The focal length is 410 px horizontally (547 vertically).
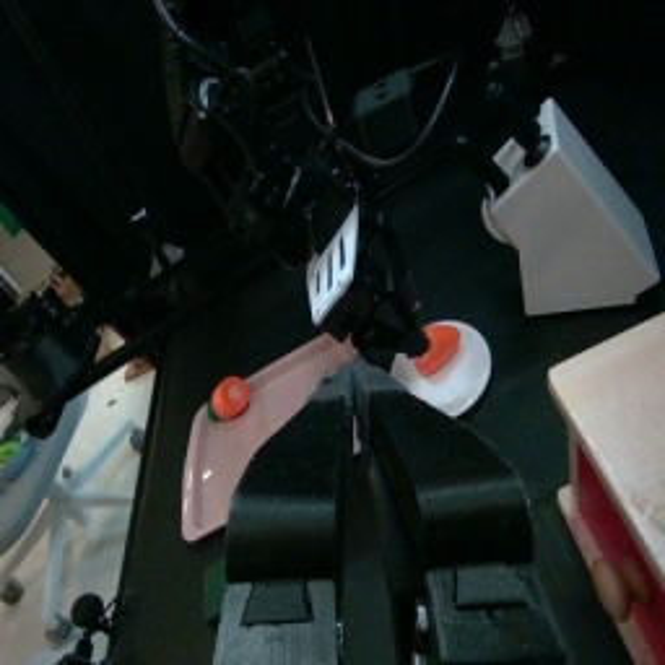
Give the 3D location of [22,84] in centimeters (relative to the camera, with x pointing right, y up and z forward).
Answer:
(-50.2, 29.6, 64.9)

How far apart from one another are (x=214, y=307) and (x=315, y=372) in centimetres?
29.7

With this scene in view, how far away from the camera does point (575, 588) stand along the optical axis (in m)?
0.25

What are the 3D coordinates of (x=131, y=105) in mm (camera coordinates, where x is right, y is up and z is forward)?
(-350, 290, 695)

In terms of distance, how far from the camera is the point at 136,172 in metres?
0.74

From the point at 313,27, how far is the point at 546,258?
19.77 inches

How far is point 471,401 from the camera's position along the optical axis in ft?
1.18

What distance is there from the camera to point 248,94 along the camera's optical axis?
0.998 ft

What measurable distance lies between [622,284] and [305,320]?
373mm

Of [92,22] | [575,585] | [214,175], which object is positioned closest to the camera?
[575,585]

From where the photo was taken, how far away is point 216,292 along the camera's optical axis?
0.71m

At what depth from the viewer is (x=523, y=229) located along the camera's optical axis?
341 millimetres

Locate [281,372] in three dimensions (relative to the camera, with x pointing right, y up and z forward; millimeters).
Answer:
(-67, -40, 522)

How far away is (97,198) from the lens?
0.74m

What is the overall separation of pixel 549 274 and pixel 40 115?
78.3 cm

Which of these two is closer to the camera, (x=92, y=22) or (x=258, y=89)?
(x=258, y=89)

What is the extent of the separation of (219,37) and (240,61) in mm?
30

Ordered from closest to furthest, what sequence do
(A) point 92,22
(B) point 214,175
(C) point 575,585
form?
1. (C) point 575,585
2. (B) point 214,175
3. (A) point 92,22

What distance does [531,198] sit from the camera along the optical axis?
325 millimetres

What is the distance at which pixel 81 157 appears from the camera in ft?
2.32

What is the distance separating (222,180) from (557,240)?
0.29 metres

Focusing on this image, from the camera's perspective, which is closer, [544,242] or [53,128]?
[544,242]
